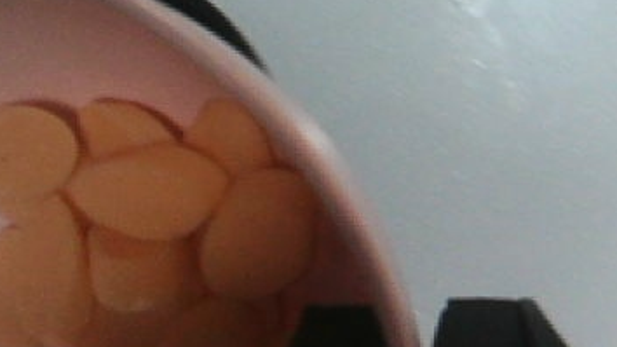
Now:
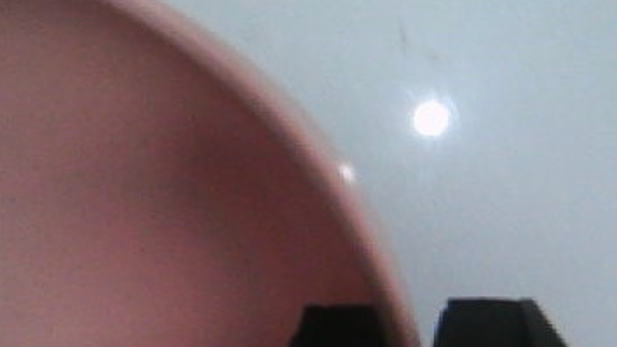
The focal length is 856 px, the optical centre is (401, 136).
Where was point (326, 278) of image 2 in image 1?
moved
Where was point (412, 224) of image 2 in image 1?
out of view
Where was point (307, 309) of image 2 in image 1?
on the gripper
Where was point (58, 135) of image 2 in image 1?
out of view
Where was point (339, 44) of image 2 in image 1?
out of view
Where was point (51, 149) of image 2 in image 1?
out of view
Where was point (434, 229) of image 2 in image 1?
out of view
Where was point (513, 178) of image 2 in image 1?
out of view
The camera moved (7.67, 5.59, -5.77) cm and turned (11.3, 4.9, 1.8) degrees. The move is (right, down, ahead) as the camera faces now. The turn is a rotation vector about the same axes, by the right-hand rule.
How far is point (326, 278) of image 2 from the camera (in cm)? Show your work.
Match in image 1: it moved, so can't triangulate
Depth ≈ 14.1 cm
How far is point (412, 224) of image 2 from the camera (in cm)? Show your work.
Match in image 1: out of view, so can't triangulate
Depth ≈ 36.6 cm
